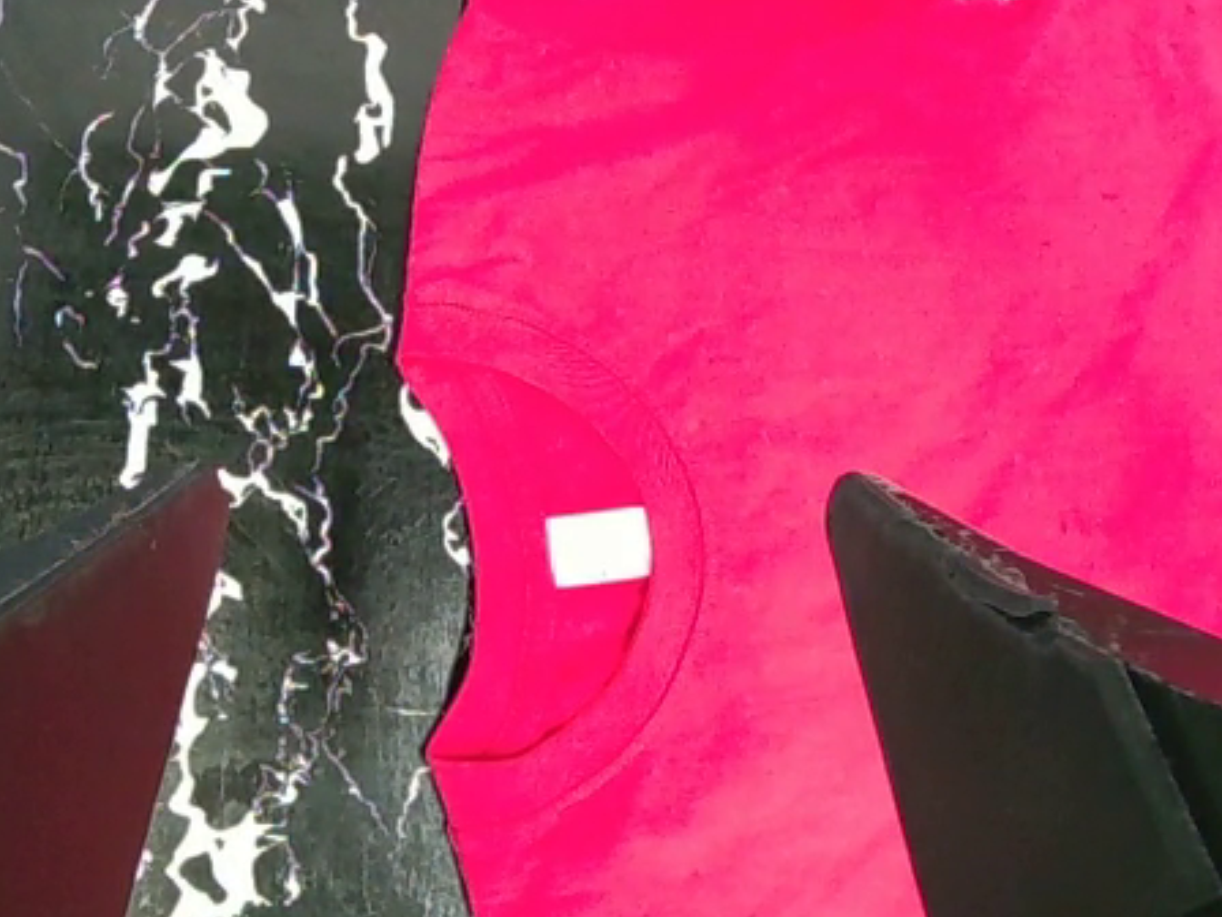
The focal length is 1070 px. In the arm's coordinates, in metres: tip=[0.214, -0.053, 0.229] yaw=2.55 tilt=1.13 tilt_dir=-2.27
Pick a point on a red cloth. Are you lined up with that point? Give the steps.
Red cloth: pixel (781, 216)
Spot straight below the gripper: (384, 580)
Error right in the image ~ 0.150 m
Error up in the image ~ 0.144 m
Image right, in the arm's axes = (cos(yaw), sin(yaw)) = (cos(2.55), sin(2.55)) = (-0.830, 0.558)
Image up, in the arm's axes = (-sin(yaw), cos(yaw)) = (-0.558, -0.830)
Move = error right * image right + error up * image up = 0.150 * (-0.830, 0.558) + 0.144 * (-0.558, -0.830) = (-0.205, -0.036) m
Goal = tip + move = (0.214, -0.053) + (-0.205, -0.036) = (0.009, -0.089) m
Distance to move = sqrt((-0.205)**2 + (-0.036)**2) = 0.208 m
Lined up (within 0.02 m)? 0.208 >= 0.02, so no
